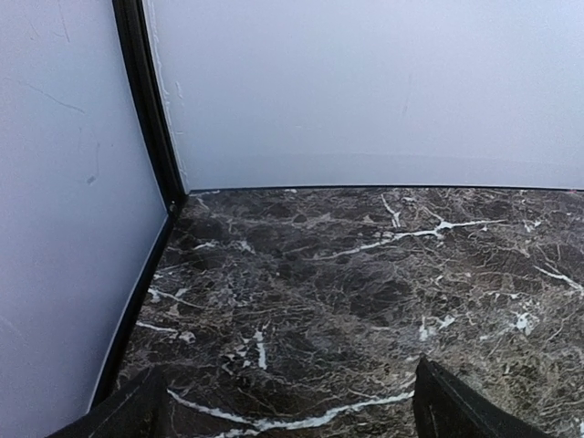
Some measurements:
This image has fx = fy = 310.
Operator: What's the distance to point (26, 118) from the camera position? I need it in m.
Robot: 0.191m
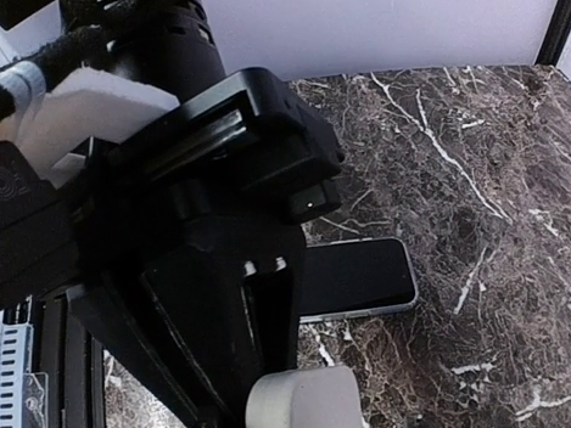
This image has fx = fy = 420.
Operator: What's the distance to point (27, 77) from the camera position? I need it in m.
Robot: 0.058m
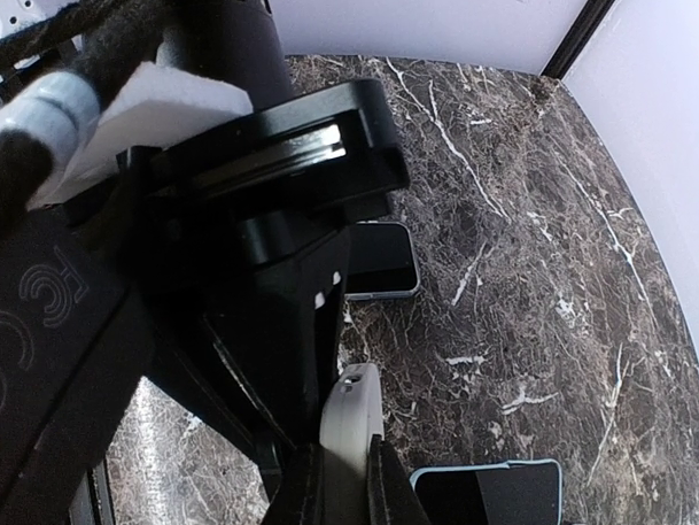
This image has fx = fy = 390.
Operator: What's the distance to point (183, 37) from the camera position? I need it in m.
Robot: 0.073m
